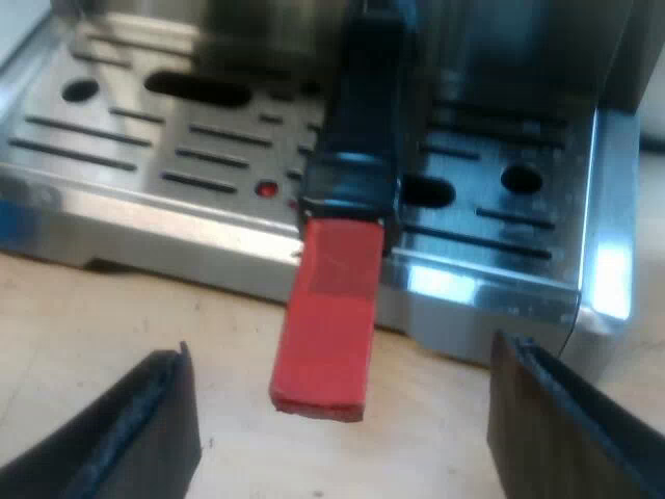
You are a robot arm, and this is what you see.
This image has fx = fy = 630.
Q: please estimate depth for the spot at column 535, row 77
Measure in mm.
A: 314 mm
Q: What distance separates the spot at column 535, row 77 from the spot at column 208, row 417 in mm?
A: 225 mm
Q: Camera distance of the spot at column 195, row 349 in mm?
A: 306 mm
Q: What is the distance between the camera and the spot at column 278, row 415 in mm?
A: 288 mm
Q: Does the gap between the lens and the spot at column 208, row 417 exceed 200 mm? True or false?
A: true
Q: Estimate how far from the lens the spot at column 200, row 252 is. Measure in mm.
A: 282 mm
